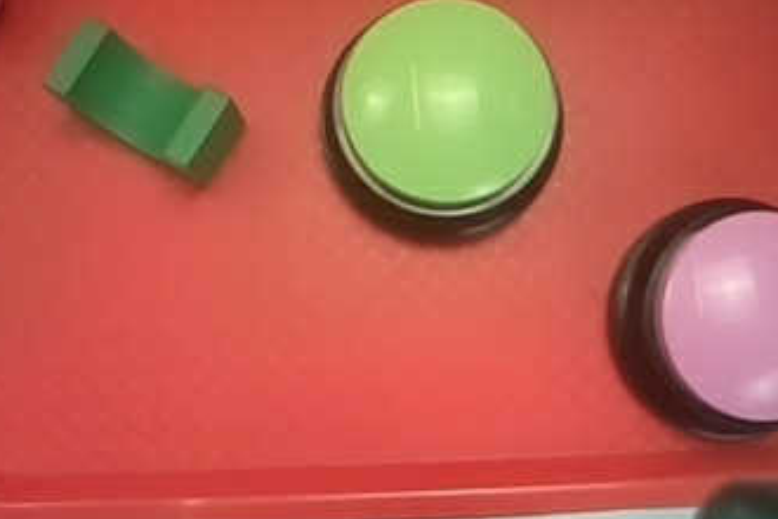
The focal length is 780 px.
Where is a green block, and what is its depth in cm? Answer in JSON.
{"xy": [147, 97], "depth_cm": 27.6}
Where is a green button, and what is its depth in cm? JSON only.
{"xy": [446, 112], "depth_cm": 26.6}
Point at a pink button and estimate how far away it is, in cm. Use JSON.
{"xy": [757, 317], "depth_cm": 24.9}
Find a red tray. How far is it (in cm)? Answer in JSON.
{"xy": [156, 388], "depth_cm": 28.6}
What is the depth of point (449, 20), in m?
0.267
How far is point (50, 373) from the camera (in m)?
0.286
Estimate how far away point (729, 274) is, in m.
0.250
